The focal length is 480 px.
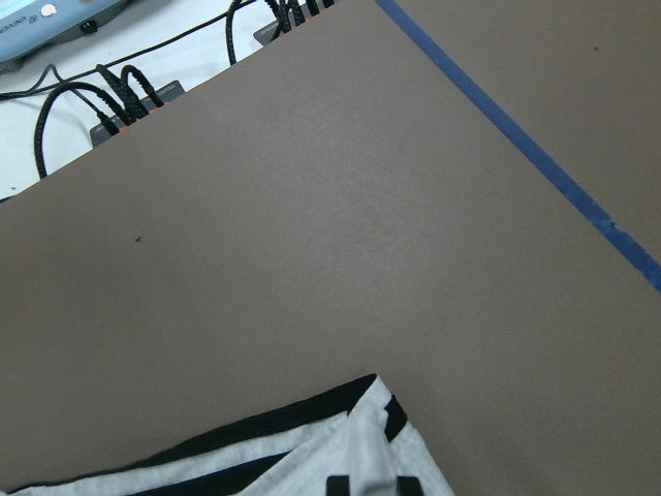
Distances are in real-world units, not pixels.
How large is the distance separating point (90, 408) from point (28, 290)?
86mm

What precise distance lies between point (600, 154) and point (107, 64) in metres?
0.451

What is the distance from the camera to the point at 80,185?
1.002 feet

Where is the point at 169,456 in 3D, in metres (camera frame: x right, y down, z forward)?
(-0.079, 0.102, 0.231)

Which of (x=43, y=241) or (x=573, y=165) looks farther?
(x=43, y=241)

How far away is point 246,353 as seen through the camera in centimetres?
24.7

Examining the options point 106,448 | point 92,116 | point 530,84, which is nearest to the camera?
point 106,448

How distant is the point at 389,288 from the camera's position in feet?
0.821

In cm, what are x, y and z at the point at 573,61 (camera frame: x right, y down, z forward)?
(14.6, -11.2, 28.7)

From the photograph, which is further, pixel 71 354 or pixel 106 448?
pixel 71 354

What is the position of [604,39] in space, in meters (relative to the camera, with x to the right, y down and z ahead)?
(0.166, -0.126, 0.290)

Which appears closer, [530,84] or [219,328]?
[219,328]

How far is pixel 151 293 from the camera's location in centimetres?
26.9

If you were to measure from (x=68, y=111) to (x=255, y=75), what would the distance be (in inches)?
10.25

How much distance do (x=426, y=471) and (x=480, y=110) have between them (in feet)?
0.656

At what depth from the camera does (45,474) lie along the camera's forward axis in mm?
237

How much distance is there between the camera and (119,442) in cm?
23.8

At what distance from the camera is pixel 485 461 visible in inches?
8.41

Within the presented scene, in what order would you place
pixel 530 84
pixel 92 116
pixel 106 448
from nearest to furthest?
pixel 106 448 → pixel 530 84 → pixel 92 116

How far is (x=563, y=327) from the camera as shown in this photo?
0.231 m

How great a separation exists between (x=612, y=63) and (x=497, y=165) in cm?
9.9

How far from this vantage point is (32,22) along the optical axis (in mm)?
476

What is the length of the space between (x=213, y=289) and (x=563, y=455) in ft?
0.621
